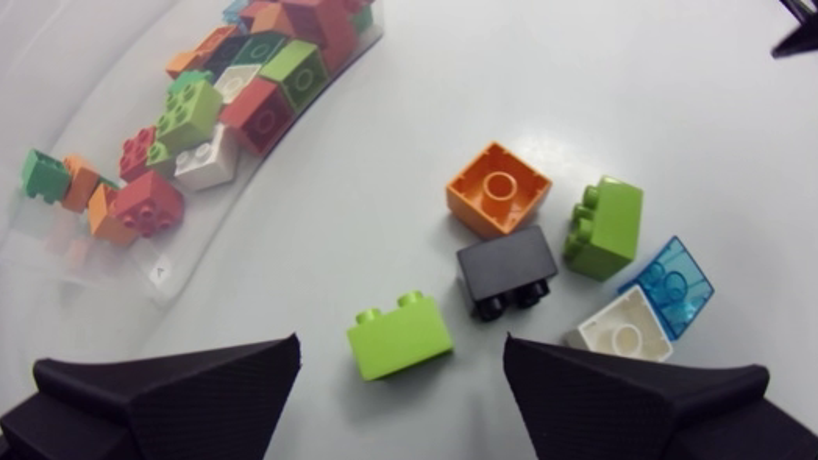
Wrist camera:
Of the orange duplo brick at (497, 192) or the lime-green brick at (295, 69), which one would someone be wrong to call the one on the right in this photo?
the lime-green brick
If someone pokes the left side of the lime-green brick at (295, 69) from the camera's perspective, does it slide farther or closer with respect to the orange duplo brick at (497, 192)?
closer
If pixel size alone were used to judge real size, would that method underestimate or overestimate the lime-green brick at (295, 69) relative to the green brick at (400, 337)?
underestimate
